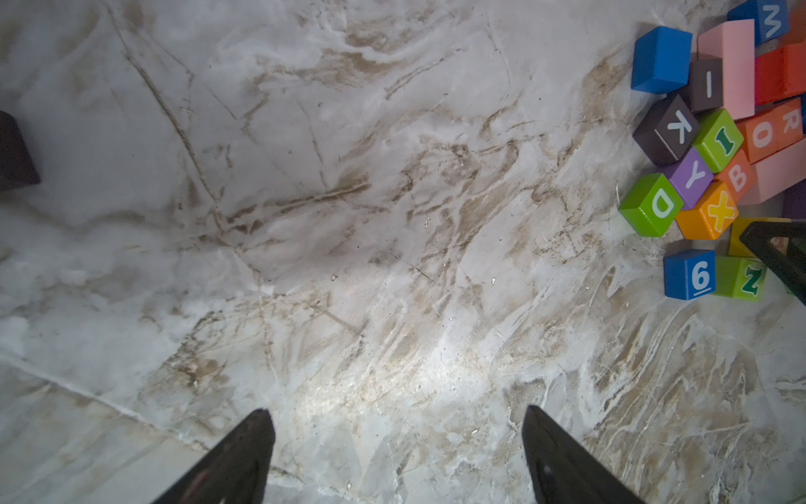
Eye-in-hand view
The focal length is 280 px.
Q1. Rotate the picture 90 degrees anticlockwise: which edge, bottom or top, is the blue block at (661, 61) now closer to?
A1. Top.

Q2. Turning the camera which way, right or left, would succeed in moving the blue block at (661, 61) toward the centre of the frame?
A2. Right.

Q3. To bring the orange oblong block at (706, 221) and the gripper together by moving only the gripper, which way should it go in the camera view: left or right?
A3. Right.

